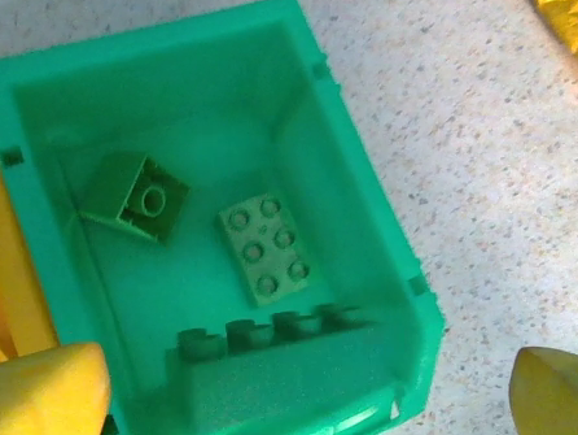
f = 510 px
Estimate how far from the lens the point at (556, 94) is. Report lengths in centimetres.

Close to 31.0 cm.

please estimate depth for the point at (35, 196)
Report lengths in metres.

Roughly 0.161 m.

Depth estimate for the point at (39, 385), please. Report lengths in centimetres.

It's 7.6 cm away.

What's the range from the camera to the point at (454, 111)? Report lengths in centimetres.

About 29.2 cm.

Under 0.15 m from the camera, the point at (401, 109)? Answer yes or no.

no

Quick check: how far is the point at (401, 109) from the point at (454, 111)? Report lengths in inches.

The distance is about 1.3 in.

